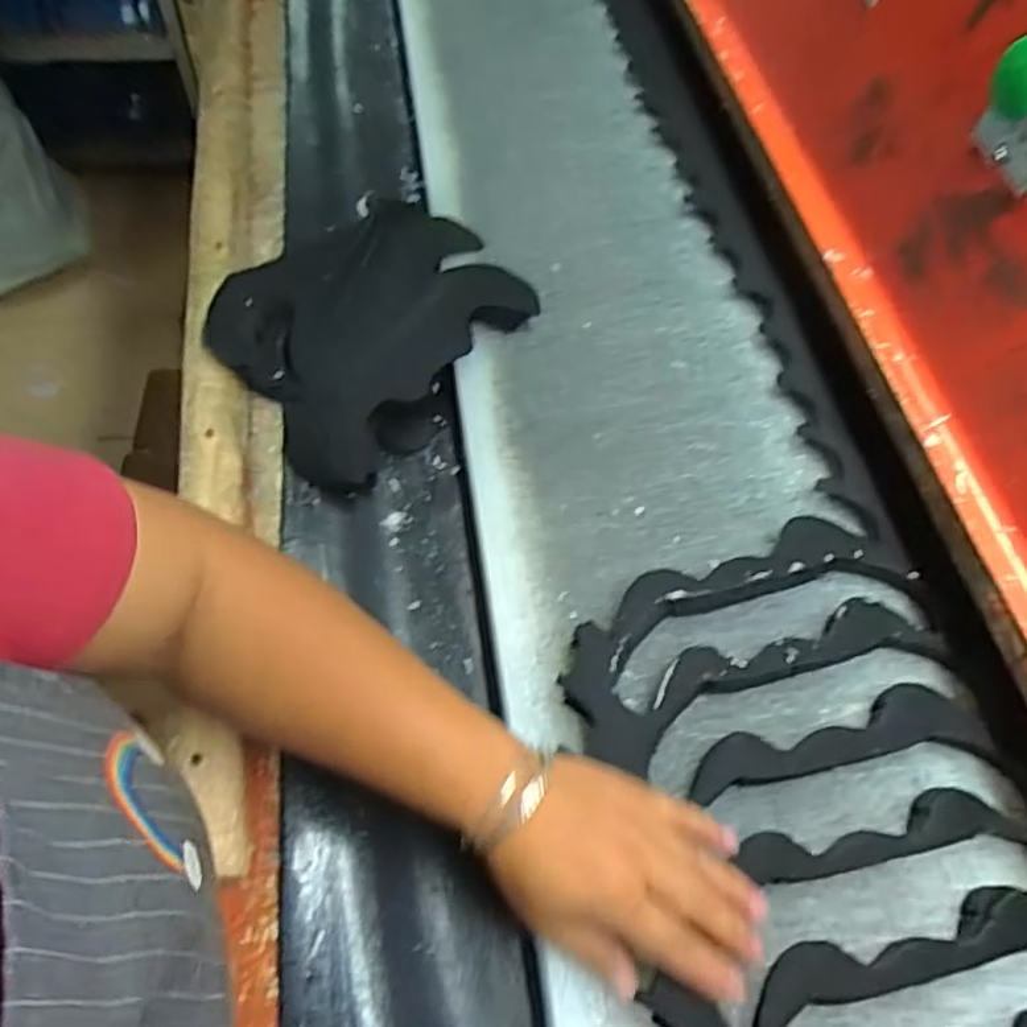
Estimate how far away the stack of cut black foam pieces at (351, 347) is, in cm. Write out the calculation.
Opposite edges: (289, 464), (526, 281)
Actual size: about 24.4 cm
Apparent size = sqrt((526 - 289)^2 + (464 - 281)^2) = 299 px
Focal length: about 750 px
Depth = focal length * actual size / apparent size = 750 * 24.4 / 299 = 61.2 cm
